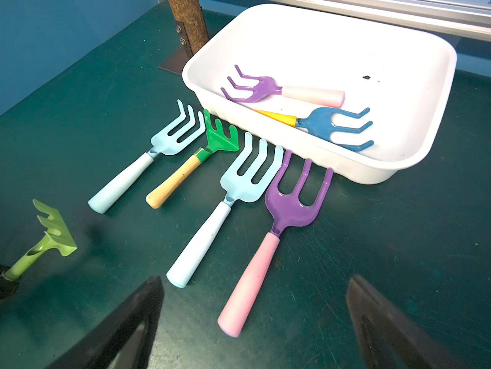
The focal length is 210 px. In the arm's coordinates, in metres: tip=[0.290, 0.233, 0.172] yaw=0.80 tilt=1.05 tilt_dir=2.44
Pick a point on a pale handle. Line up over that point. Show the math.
Pale handle: pixel (237, 308)
Going straight down, the gripper lands at: (266, 312)
Error right in the image ≈ -0.029 m
Error up in the image ≈ 0.003 m
Image right, in the arm's axes = (cos(yaw), sin(yaw)) = (cos(0.80), sin(0.80)) = (0.697, 0.717)
Image up, in the arm's axes = (-sin(yaw), cos(yaw)) = (-0.717, 0.697)
Move = error right · image right + error up · image up = -0.029 · (0.697, 0.717) + 0.003 · (-0.717, 0.697) = (-0.022, -0.019) m
Target = tip + move = (0.290, 0.233) + (-0.022, -0.019) = (0.268, 0.214) m
Distance to move = √((-0.022)² + (-0.019)²) = 0.029 m
Lined up before moving (within 0.02 m)? 0.029 ≥ 0.02, so no
